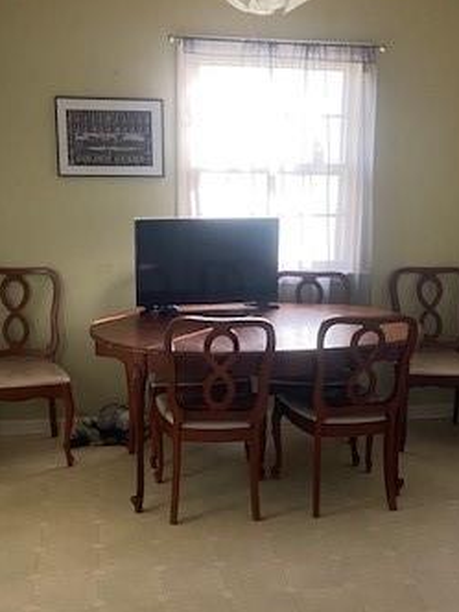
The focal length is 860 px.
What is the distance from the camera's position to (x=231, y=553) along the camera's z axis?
10.9ft

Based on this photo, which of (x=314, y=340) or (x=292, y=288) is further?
(x=292, y=288)

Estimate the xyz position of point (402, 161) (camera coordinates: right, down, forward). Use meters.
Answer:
(0.97, -0.80, 4.76)

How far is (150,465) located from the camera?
4.27 metres

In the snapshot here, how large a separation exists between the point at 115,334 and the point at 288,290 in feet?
3.85

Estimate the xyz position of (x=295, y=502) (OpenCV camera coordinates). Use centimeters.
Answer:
(30, 89, 383)

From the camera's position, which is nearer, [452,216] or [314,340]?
[314,340]

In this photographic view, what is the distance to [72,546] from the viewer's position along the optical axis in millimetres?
3397

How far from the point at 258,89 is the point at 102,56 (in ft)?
2.69

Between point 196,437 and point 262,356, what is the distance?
17.3 inches

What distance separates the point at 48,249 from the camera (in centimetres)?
457

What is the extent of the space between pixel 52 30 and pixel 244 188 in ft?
4.09

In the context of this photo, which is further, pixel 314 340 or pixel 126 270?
pixel 126 270

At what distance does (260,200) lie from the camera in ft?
15.1

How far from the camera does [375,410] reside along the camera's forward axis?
3733mm

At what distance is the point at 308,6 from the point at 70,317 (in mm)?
2076

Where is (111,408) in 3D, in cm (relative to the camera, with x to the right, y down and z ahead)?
(-63, 55, 460)

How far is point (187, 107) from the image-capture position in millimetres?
4481

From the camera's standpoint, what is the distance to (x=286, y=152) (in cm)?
457

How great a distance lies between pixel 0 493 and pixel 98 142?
1833 mm

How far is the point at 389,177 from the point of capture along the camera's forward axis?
476 centimetres
